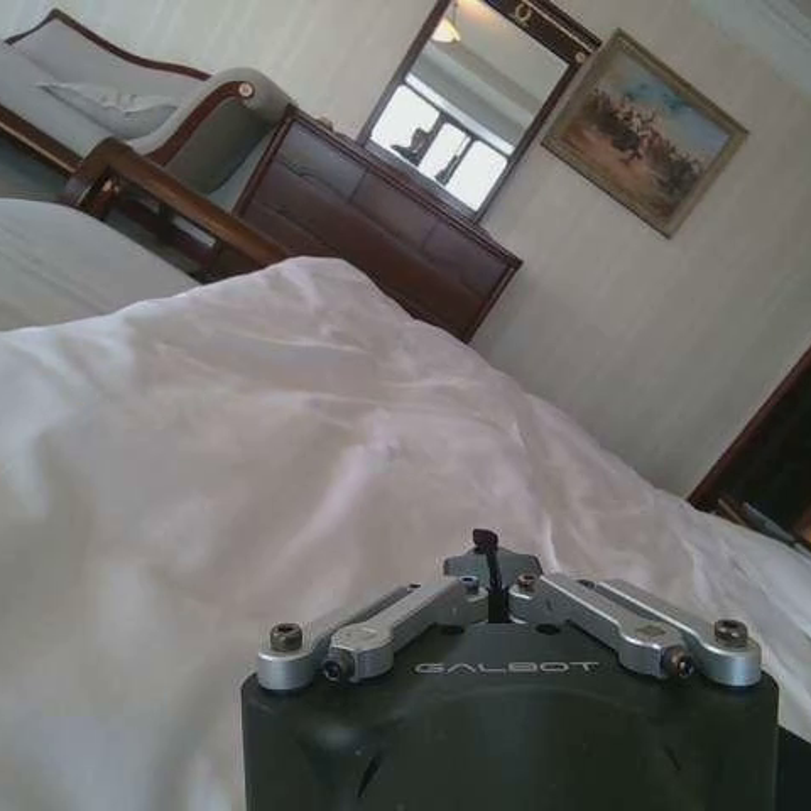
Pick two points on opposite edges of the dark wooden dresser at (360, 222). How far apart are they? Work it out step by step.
Real size ≈ 112.8 cm
Endpoints: (263, 159), (491, 307)
Size in the image = sqrt((491 - 263)^2 + (307 - 159)^2) = 272 px
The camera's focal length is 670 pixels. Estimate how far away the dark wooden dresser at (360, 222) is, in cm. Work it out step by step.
Distance from the camera = focal length * real size / size in the image = 670 * 112.8 / 272 = 277.9 cm
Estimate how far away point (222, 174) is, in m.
2.993
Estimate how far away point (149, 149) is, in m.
2.471
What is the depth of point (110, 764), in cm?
21.3
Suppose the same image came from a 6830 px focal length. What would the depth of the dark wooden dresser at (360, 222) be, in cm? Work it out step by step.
Distance from the camera = focal length * real size / size in the image = 6830 * 112.8 / 272 = 2832.4 cm
